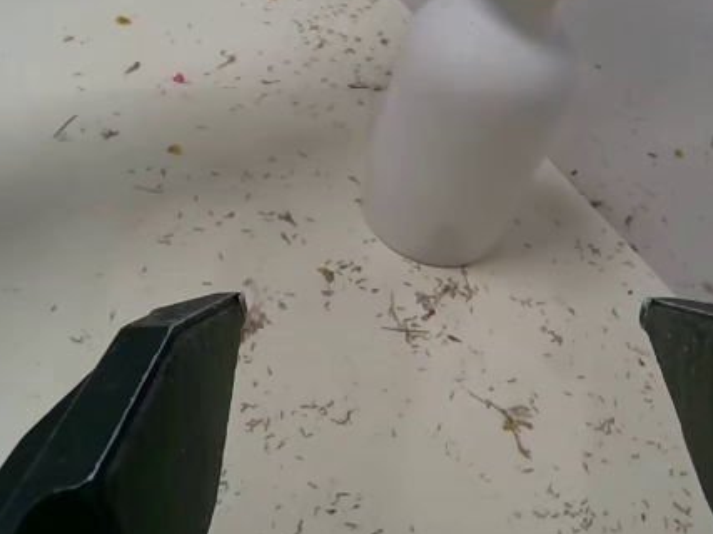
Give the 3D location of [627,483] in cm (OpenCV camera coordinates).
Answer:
(10.7, 8.5, 25.6)

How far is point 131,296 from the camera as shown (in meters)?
0.273

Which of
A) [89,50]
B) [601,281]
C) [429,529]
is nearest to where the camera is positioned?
[429,529]

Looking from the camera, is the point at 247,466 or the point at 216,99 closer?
the point at 247,466

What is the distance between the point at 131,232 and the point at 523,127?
0.173 meters

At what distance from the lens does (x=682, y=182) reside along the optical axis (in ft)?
1.296

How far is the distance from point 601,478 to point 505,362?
0.195ft

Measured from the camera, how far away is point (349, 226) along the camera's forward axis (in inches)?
12.61

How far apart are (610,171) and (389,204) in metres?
0.165

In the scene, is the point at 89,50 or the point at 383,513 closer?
the point at 383,513

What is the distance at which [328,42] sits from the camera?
42.4cm

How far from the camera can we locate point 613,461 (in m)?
0.261

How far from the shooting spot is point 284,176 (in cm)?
33.6

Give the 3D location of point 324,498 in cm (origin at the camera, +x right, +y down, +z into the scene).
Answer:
(-1.0, 8.0, 23.3)

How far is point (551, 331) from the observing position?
0.300 meters

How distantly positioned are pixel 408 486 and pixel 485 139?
0.441 ft

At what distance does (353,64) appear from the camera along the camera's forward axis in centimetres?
41.3

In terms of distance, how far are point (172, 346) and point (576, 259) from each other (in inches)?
11.43

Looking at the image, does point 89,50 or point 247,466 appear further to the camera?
point 89,50

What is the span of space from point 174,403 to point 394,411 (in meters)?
0.192

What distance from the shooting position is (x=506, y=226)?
315 mm

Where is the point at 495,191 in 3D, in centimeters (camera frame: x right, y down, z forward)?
(6.0, -3.3, 27.9)

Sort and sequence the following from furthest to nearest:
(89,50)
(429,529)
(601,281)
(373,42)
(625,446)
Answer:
(373,42) > (89,50) > (601,281) > (625,446) > (429,529)
